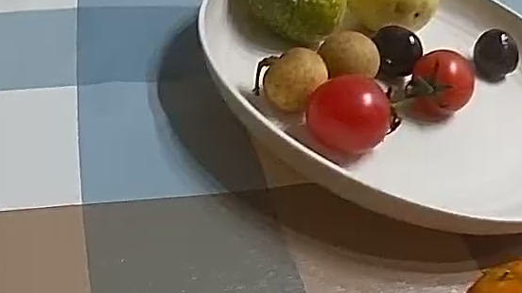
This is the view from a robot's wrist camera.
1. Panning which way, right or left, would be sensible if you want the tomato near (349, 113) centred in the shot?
Right.
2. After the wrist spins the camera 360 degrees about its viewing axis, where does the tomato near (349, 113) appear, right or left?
Right.
